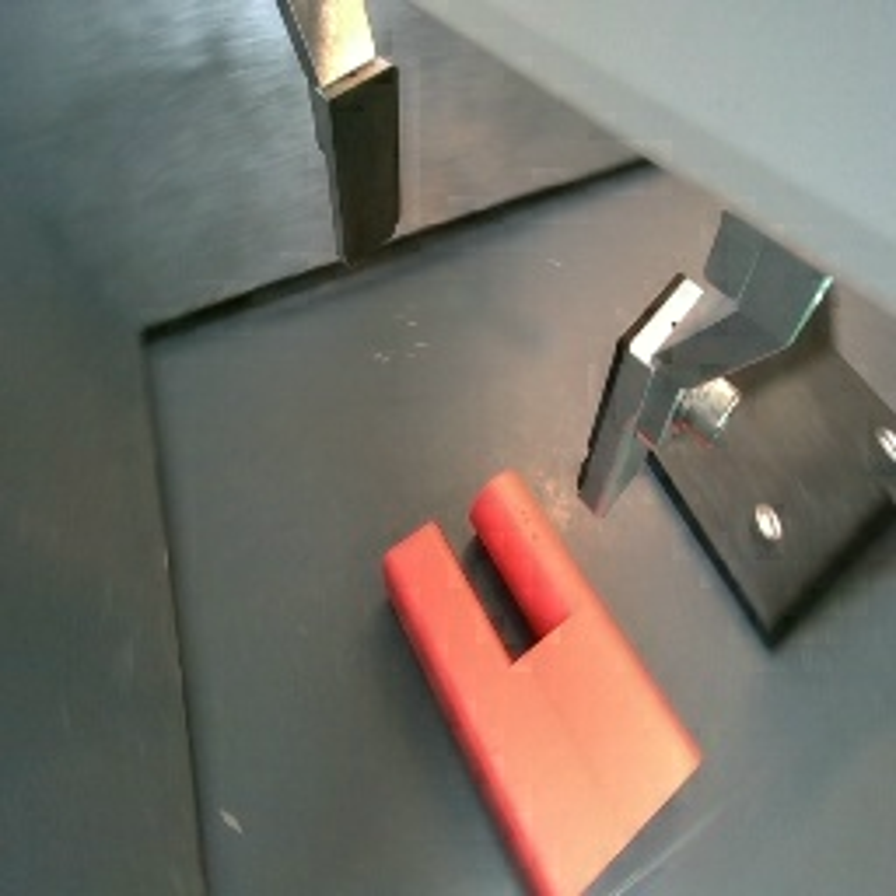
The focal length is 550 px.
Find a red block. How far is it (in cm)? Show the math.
Position in the image: (575, 747)
Opposite edges: (459, 736), (617, 632)
Span in the image = sqrt((617 - 459)**2 + (736 - 632)**2) = 189 px
True span ~ 6.0 cm
Distance = focal length * true span / span in the image = 550 * 6.0 / 189 = 17.5 cm
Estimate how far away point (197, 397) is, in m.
0.264
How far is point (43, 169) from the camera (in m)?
0.253
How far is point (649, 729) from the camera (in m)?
0.172
